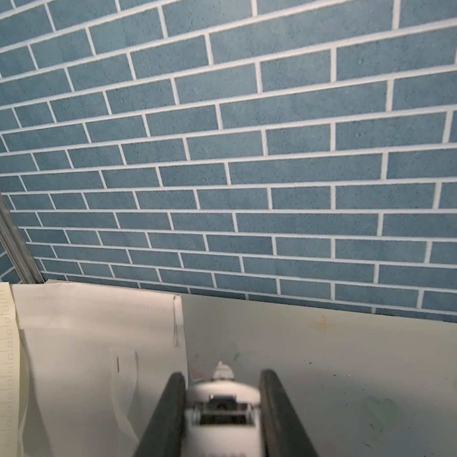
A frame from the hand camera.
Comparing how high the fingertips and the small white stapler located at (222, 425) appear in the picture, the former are higher.
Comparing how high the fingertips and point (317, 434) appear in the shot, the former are higher.
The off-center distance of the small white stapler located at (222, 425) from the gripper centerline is 0.1 centimeters right.
